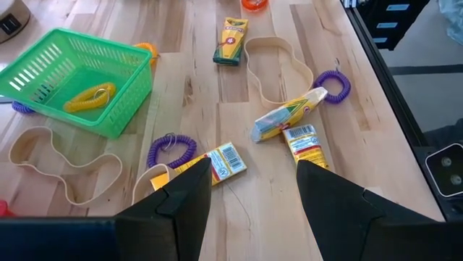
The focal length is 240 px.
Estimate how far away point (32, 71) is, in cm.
29.3
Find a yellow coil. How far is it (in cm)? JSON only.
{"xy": [84, 101], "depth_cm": 30.0}
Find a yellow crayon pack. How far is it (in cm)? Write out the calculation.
Pixel: (227, 54)
Opposite edges: (221, 38), (242, 43)
Span in the image = √((242 - 221)² + (43 - 38)²) = 22 px
True span ≈ 3.3 cm
Distance = focal length × true span / span in the image = 240 × 3.3 / 22 = 36.0 cm
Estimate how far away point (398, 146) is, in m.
0.272
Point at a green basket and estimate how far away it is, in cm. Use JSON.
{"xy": [74, 61], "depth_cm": 33.6}
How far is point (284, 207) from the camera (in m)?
0.240
